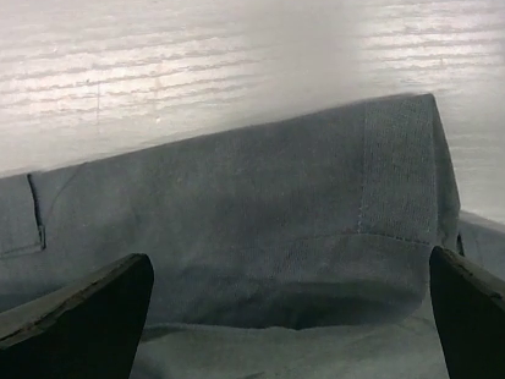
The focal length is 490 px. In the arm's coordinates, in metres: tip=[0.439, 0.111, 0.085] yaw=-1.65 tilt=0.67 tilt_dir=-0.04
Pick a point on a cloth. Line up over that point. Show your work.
Cloth: pixel (287, 234)
Spot straight below the gripper: (296, 226)
Offset right in the image ≈ -0.004 m
Offset up in the image ≈ -0.003 m
Image right, in the arm's axes = (cos(yaw), sin(yaw)) = (cos(-1.65), sin(-1.65)) = (-0.079, -0.997)
Image up, in the arm's axes = (-sin(yaw), cos(yaw)) = (0.997, -0.079)
Move = offset right · image right + offset up · image up = -0.004 · (-0.079, -0.997) + (-0.003) · (0.997, -0.079) = (-0.003, 0.004) m
New position = tip + move = (0.439, 0.111) + (-0.003, 0.004) = (0.436, 0.115) m
Distance to move = √((-0.003)² + 0.004²) = 0.005 m
Already lined up (within 0.02 m)? 0.005 < 0.02, so yes
